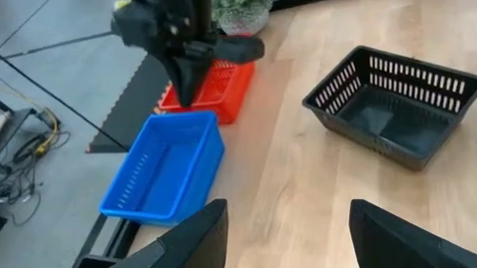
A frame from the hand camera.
### Scanning sideways across the image, starting from which edge, left or right, would the black basket at pixel [391, 100] turn up later?
Left.

### If the right half of the photo were blacked out, could you still see the black basket at pixel [391, 100]?
No.

### Suppose someone pokes the blue basket at pixel [163, 181] so it slides left in the picture; does it go away from the centre or toward the centre of the frame?
Away from the centre.

